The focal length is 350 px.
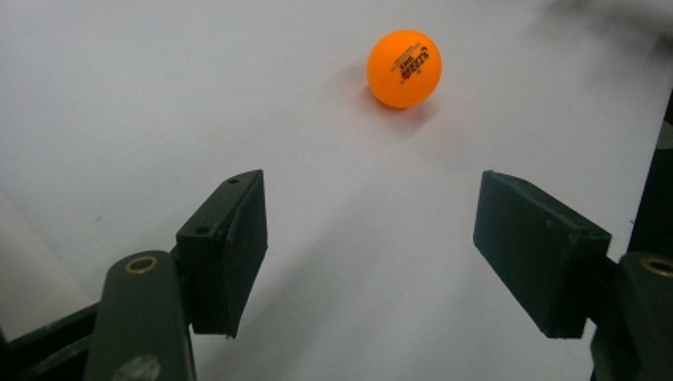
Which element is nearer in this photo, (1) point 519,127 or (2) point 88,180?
(2) point 88,180

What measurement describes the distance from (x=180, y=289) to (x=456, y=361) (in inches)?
4.44

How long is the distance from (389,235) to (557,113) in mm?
158

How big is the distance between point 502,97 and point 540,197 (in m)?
0.167

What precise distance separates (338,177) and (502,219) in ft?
0.292

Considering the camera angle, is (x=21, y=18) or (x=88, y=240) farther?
(x=21, y=18)

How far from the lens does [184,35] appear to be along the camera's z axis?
0.202m

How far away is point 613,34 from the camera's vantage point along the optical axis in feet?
0.980

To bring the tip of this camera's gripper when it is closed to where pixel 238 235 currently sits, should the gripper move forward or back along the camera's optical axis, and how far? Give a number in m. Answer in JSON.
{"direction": "back", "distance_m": 0.033}

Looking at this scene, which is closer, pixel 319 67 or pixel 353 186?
pixel 353 186

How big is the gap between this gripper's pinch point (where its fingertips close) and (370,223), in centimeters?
4.8

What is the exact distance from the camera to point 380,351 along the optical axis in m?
0.129

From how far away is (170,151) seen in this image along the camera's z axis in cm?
15.8

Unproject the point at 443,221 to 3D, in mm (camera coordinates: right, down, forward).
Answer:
(51, 15, 165)

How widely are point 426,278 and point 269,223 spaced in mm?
72

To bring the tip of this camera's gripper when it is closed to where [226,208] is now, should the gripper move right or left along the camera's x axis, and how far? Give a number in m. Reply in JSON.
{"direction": "left", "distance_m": 0.035}

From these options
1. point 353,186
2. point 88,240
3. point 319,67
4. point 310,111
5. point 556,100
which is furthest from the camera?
point 556,100

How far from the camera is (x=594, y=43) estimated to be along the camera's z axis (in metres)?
0.285

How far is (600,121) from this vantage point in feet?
0.752

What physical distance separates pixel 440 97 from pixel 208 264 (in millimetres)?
185

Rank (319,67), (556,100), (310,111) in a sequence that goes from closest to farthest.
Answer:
(310,111), (319,67), (556,100)

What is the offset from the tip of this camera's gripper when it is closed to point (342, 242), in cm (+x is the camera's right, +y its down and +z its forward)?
(-0.8, 2.0, 3.8)

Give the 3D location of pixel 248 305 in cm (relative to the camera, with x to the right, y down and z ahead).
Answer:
(-3.3, 4.3, 12.9)

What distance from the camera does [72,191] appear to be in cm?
14.0

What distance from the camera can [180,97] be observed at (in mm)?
176

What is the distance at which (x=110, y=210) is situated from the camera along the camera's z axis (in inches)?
5.47

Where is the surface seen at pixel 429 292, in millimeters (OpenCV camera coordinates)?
(39, 43, 144)
